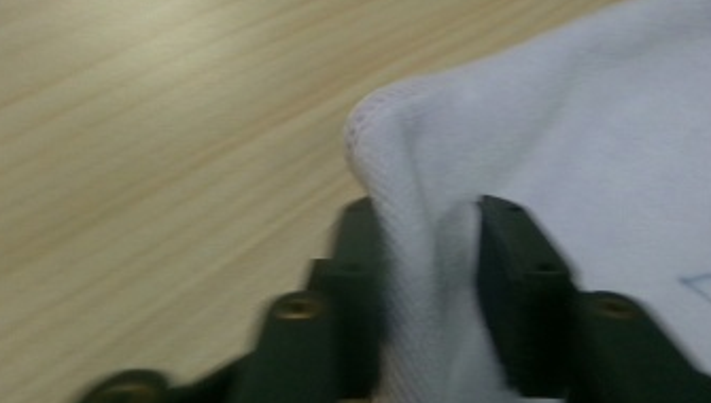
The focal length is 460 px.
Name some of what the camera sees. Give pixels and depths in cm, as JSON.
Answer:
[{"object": "towel", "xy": [627, 111], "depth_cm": 15.6}]

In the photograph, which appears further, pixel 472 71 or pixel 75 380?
pixel 472 71

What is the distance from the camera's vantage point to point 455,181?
0.117 metres

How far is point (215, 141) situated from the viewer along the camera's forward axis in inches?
5.22

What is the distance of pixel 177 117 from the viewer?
0.136 metres

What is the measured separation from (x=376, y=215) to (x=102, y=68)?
102 mm

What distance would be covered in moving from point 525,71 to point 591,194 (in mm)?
45

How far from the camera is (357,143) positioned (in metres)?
0.115

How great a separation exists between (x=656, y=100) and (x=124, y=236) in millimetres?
178

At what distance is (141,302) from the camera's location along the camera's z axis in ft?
0.355

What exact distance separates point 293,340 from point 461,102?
0.089m

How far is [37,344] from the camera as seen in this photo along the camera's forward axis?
102 mm

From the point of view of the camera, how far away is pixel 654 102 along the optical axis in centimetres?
15.9

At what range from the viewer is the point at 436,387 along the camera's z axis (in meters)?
0.087

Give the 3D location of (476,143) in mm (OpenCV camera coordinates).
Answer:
(33, -16, 125)

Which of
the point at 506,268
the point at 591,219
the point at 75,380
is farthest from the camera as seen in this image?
the point at 591,219

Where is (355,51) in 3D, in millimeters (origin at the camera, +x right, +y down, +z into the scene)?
(0, -50, 155)

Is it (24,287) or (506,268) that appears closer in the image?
(506,268)
